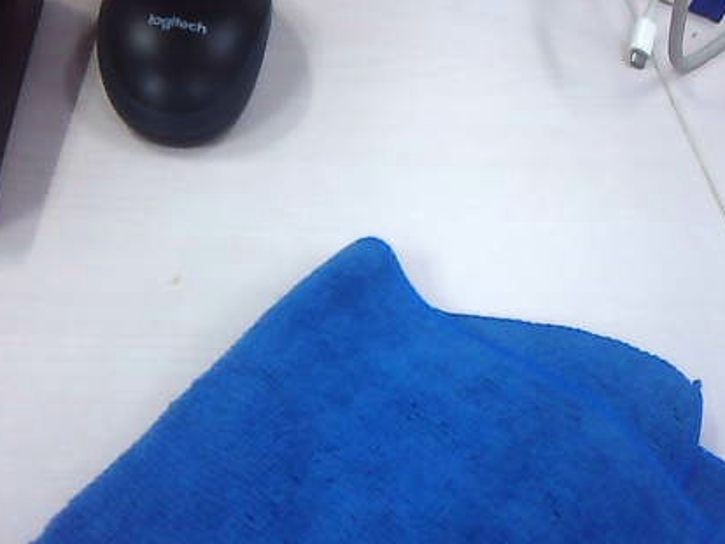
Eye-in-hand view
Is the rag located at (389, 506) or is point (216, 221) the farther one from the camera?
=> Point (216, 221)
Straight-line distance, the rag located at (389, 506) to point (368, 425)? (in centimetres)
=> 2.3 centimeters
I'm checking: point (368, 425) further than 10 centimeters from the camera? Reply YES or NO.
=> YES
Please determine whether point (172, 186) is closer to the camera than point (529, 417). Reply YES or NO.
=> NO
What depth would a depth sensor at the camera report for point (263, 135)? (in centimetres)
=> 31.9 centimeters
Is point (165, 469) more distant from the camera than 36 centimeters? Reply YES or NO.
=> NO
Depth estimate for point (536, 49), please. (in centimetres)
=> 39.3 centimeters
